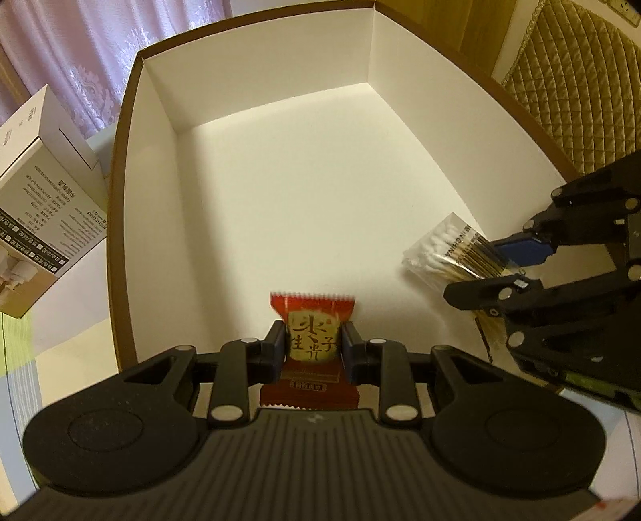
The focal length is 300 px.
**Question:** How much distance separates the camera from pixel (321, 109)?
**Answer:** I'd estimate 30.4 cm.

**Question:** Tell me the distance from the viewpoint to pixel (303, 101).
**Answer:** Looks like 31.1 cm.

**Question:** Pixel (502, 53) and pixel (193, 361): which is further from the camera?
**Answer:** Pixel (502, 53), I'd say.

